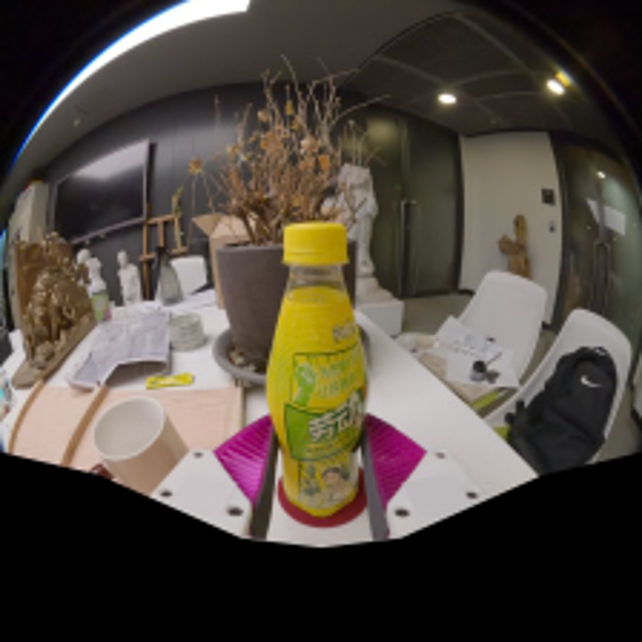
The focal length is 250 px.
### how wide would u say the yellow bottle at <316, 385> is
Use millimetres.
50

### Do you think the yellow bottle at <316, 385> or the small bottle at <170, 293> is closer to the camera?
yellow bottle

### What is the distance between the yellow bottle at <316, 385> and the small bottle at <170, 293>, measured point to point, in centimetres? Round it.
84

